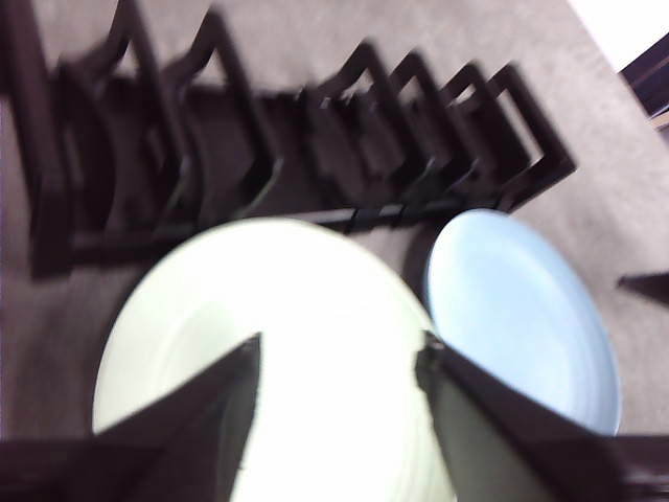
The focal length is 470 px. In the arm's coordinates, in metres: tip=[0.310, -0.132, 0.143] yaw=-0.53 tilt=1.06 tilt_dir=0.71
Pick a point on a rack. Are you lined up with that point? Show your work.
Rack: at (262, 137)
Spot straight below the gripper: (204, 451)
Gap right in the picture: about -0.015 m (as if seen from straight overhead; perspective puts the point's pixel right of the landing spot)
Gap up in the picture: about 0.129 m
Picture right, in the arm's axes = (cos(yaw), sin(yaw)) = (cos(-0.53), sin(-0.53)) = (0.863, -0.506)
Picture up, in the arm's axes = (-sin(yaw), cos(yaw)) = (0.506, 0.863)
Move = gap right * picture right + gap up * picture up = -0.015 * (0.863, -0.506) + 0.129 * (0.506, 0.863) = (0.052, 0.119) m
Target = tip + move = (0.310, -0.132) + (0.052, 0.119) = (0.362, -0.013) m
Distance to move = sqrt(0.052^2 + 0.119^2) = 0.130 m
Lined up (within 0.02 m)? 0.130 >= 0.02, so no
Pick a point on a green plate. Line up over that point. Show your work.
Green plate: at (273, 346)
Spot straight below the gripper: (204, 451)
Gap right in the picture: about 0.030 m
Gap up in the picture: about 0.059 m
Picture right, in the arm's axes = (cos(yaw), sin(yaw)) = (cos(-0.53), sin(-0.53)) = (0.863, -0.506)
Picture up, in the arm's axes = (-sin(yaw), cos(yaw)) = (0.506, 0.863)
Move = gap right * picture right + gap up * picture up = 0.030 * (0.863, -0.506) + 0.059 * (0.506, 0.863) = (0.056, 0.036) m
Target = tip + move = (0.310, -0.132) + (0.056, 0.036) = (0.366, -0.096) m
Distance to move = sqrt(0.056^2 + 0.036^2) = 0.067 m
Already lined up (within 0.02 m)? 0.067 >= 0.02, so no
